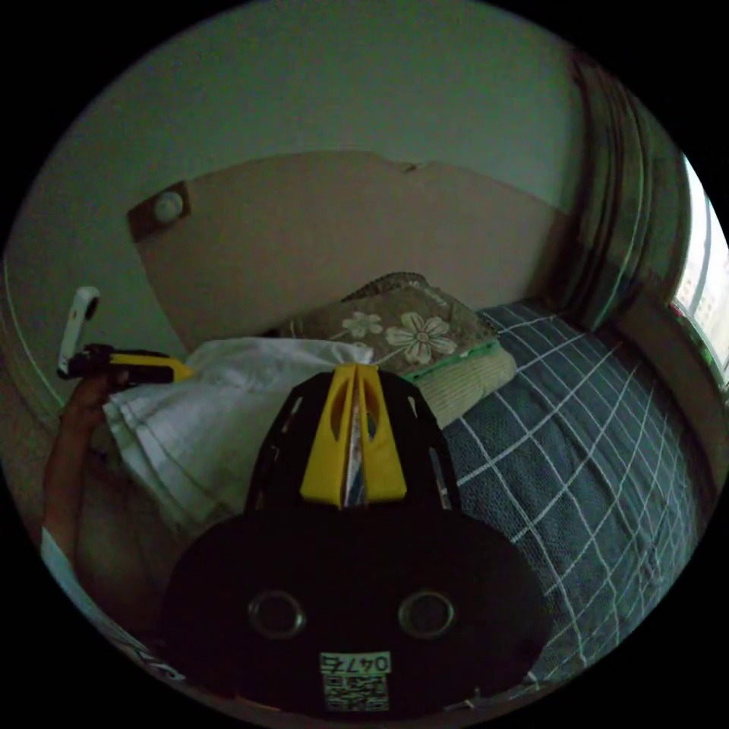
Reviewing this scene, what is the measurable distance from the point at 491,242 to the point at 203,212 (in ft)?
3.47

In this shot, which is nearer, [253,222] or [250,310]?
[253,222]

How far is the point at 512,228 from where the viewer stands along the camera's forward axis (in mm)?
697

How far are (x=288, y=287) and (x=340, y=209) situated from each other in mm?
305

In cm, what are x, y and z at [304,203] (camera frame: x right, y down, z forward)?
(-18.2, -48.6, 49.2)

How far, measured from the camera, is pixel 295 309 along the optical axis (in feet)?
2.41

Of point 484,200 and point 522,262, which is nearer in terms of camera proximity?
point 484,200

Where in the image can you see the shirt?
[221,410]

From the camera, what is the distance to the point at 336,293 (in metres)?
0.74

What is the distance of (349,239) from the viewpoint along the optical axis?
2.022 ft

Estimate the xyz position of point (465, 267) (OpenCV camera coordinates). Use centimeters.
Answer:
(41.7, -44.5, 80.0)

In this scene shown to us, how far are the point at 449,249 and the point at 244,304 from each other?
2.580ft

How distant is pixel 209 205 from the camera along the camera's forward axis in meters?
0.39

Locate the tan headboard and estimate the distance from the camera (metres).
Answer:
(342, 228), 0.585 metres

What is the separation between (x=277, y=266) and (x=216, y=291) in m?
0.23

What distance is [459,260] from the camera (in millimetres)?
771

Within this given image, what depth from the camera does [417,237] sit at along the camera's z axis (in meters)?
0.66

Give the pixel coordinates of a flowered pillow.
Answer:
[410,326]

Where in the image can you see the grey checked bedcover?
(577, 448)

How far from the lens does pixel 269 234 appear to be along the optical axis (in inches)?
20.68

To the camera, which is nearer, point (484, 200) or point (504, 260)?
point (484, 200)
